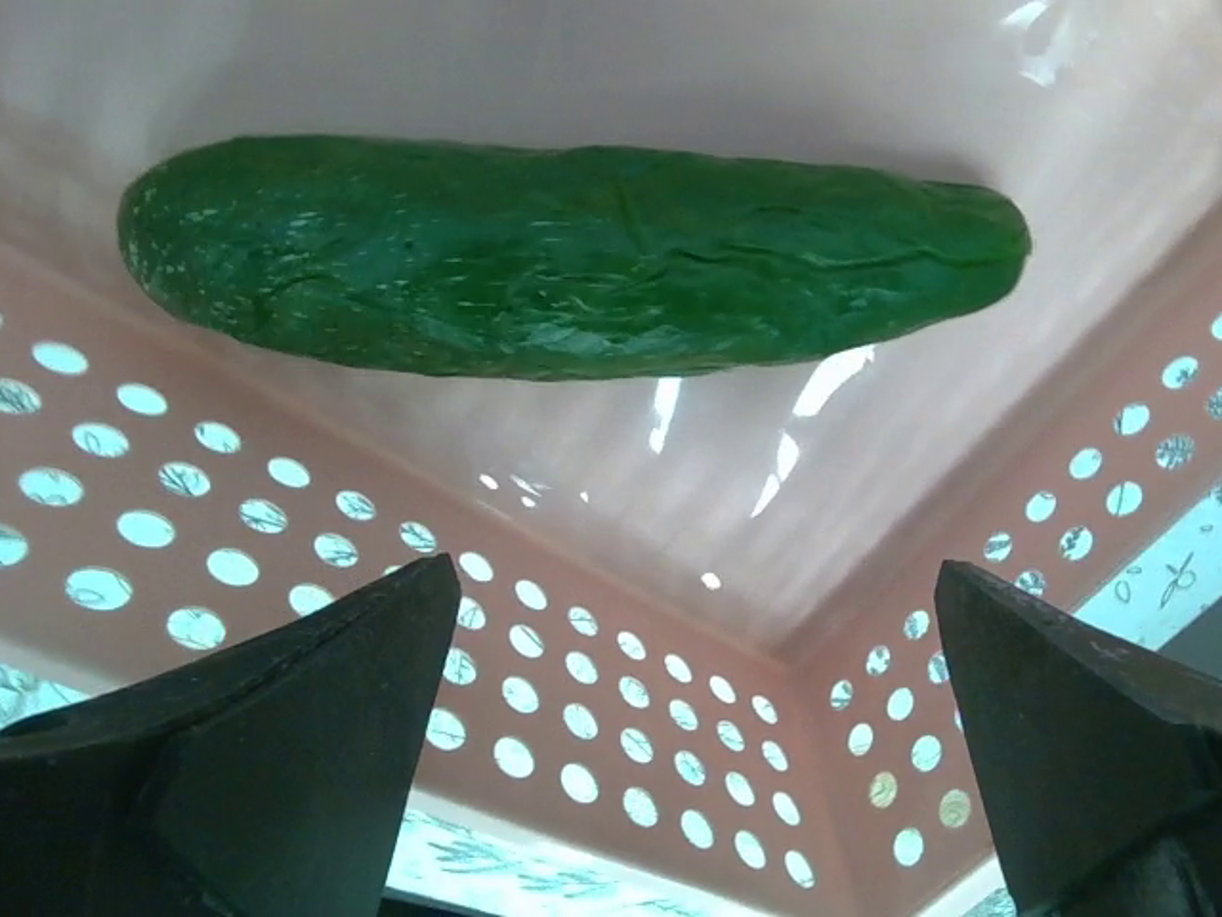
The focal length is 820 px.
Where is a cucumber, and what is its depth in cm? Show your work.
Pixel: (409, 256)
Edge pixels: (121, 245), (1016, 281)
Size in the image = sqrt((1016 - 121)^2 + (281 - 245)^2) = 896 px
Actual size ≈ 17.0 cm
Distance from the camera = focal length * actual size / size in the image = 820 * 17.0 / 896 = 15.6 cm
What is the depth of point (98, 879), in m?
0.063
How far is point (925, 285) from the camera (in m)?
0.159
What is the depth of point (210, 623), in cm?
13.4
